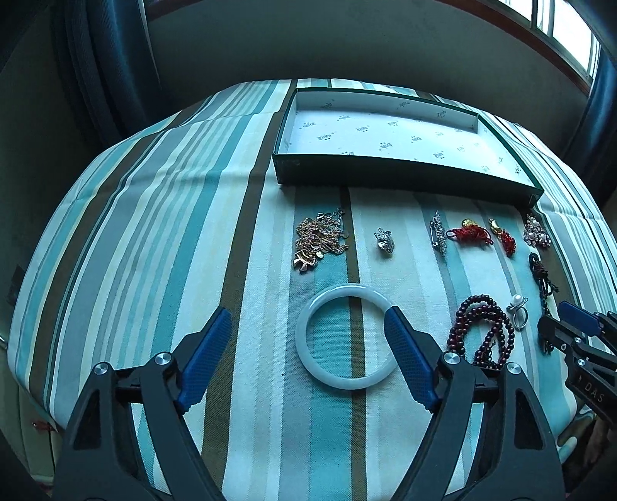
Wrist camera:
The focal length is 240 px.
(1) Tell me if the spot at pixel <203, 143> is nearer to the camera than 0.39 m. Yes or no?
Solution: Yes.
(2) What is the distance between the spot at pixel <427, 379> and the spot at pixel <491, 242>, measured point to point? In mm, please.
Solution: 183 mm.
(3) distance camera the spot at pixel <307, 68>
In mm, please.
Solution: 630 mm.
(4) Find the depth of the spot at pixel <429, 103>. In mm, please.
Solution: 304 mm.
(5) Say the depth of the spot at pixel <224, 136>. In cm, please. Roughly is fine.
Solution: 29 cm.
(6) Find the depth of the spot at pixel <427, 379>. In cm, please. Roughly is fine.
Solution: 6 cm.
